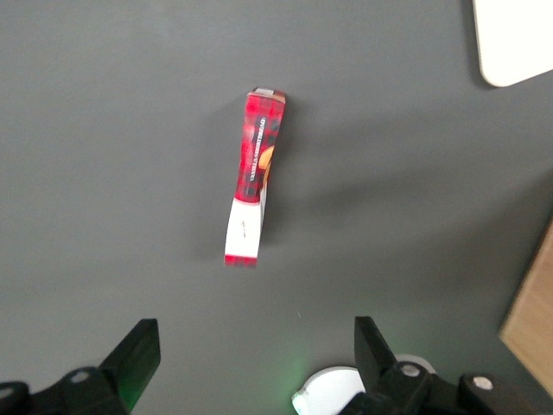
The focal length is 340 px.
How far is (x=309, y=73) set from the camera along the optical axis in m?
0.429

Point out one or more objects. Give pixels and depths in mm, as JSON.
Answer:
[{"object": "slim dark-red cardboard cookie box", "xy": [251, 186], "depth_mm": 382}]

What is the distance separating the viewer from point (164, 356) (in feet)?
2.016

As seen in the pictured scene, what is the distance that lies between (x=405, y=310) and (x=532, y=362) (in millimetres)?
214

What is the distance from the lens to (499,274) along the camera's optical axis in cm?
57.1

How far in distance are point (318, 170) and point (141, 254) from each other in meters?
0.304

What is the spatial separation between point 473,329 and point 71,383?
0.691 metres

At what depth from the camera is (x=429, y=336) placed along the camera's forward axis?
0.621 m

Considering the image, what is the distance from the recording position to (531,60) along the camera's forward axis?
429 mm

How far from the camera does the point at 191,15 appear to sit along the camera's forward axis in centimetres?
39.8

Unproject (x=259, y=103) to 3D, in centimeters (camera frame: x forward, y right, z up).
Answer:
(34.7, -2.0, 11.3)

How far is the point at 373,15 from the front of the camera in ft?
1.329

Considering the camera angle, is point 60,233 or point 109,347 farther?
point 109,347

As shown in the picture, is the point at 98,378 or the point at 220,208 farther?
the point at 220,208

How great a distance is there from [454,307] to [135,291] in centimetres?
55.6

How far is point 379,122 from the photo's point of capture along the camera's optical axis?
1.502 ft

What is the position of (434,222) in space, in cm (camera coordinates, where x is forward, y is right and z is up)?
(52.5, 24.4, -1.7)

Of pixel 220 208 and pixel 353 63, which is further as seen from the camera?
pixel 220 208
